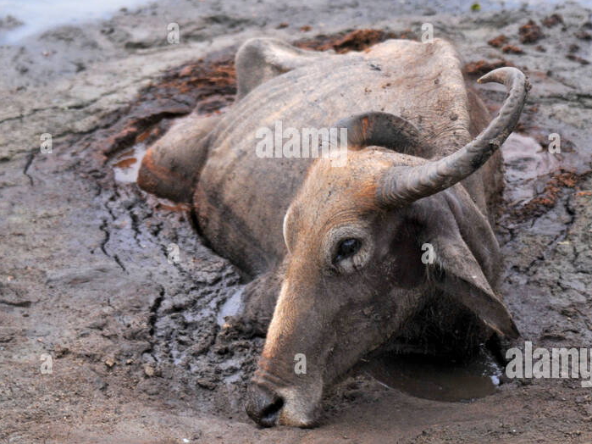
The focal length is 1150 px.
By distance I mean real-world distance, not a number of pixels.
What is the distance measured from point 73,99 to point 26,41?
1.32 m

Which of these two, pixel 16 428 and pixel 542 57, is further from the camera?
pixel 542 57

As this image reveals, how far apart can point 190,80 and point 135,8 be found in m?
1.70

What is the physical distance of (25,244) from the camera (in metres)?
6.91

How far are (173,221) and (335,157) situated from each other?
6.67 ft

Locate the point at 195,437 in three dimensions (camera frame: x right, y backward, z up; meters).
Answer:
(-0.44, -5.09, -0.95)

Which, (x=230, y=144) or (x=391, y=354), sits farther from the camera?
(x=230, y=144)

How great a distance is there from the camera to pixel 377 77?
6774 mm

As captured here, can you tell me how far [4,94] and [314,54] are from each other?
2.57m

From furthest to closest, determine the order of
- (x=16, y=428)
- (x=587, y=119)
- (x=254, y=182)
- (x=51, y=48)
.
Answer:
1. (x=51, y=48)
2. (x=587, y=119)
3. (x=254, y=182)
4. (x=16, y=428)

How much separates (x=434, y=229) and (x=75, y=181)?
3.12 metres

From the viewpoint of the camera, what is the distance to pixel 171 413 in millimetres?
5347

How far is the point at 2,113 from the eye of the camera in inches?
334

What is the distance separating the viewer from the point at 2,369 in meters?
5.64

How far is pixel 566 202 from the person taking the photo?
7.13 metres

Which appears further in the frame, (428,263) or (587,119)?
(587,119)

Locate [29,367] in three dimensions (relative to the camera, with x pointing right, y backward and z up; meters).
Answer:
(-1.31, -5.67, -0.71)

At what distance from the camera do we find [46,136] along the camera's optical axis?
811cm

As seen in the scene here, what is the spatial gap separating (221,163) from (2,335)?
5.88ft

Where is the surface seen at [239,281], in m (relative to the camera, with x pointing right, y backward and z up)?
(-0.33, -6.61, -0.34)

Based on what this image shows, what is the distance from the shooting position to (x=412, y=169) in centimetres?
511

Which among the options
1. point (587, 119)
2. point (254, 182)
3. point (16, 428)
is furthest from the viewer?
point (587, 119)

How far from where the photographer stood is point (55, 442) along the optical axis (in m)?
4.93
